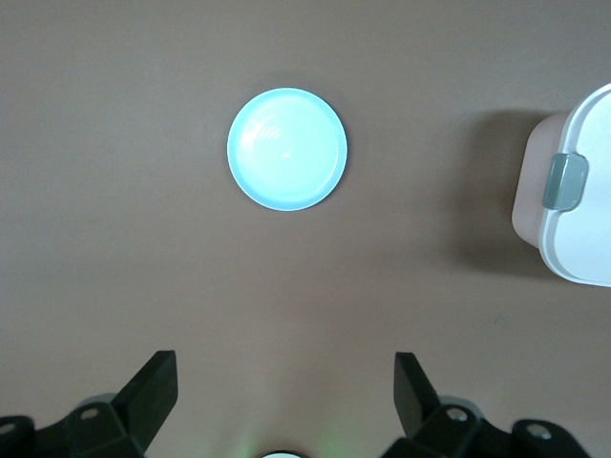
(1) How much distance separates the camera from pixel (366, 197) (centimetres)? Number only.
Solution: 59.4
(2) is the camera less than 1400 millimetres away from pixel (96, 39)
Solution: Yes.
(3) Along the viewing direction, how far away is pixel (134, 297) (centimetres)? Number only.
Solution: 65.5
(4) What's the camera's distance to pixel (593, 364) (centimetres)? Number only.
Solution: 62.8
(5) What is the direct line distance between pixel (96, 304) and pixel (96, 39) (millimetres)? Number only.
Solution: 444
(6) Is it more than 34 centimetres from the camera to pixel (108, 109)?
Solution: Yes.
